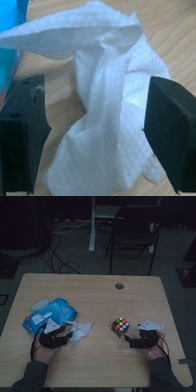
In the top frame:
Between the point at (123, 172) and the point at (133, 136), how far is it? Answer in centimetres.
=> 2.0cm
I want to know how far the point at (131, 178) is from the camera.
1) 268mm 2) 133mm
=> 2) 133mm
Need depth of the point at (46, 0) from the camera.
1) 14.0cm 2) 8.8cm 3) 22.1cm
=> 3) 22.1cm
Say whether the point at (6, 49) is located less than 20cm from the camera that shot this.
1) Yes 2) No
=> 1) Yes
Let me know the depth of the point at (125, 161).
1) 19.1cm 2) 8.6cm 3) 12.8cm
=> 3) 12.8cm
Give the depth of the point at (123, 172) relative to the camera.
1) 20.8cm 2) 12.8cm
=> 2) 12.8cm
